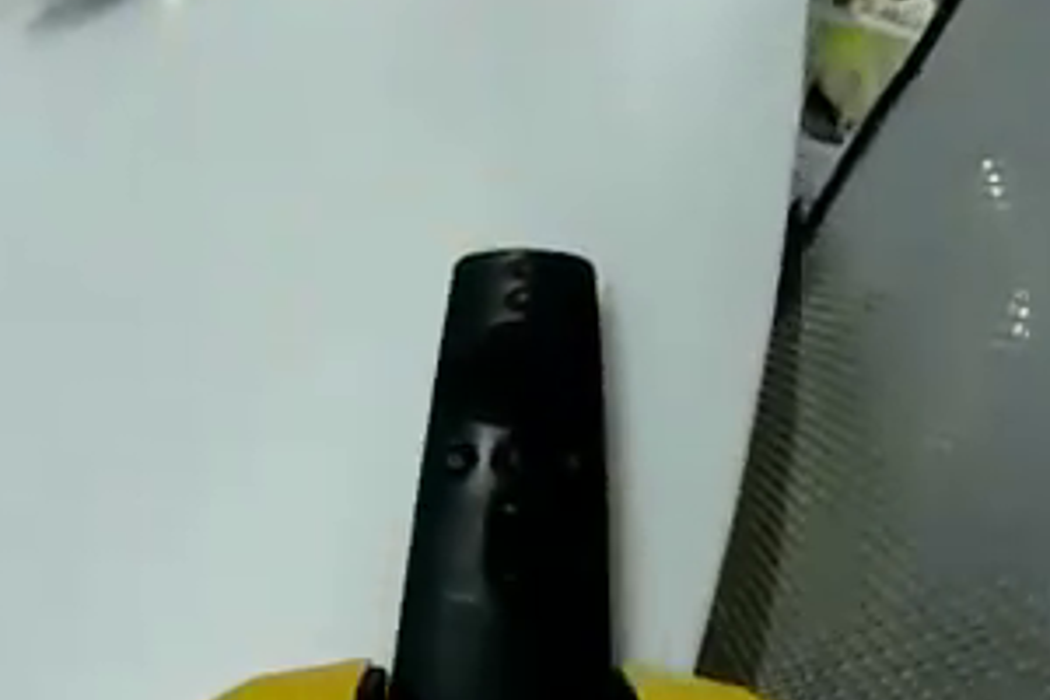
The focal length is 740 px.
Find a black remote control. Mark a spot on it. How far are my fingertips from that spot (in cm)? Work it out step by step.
Where the fingertips would meet: at (492, 582), depth ≈ 12.4 cm
Black remote control: at (505, 673), depth ≈ 10.3 cm
Forward = object depth − fingertip depth = 10.3 − 12.4 = -2.1 cm
Right of the fingertips ≈ 0.2 cm
Down from the fingertips ≈ 0.7 cm
Distance = √(forward² + right² + down²) = √((-2.1)² + 0.2² + 0.7²) = 2.2 cm
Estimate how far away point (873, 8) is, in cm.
82.8
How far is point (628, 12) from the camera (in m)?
0.36
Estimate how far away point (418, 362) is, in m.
0.19
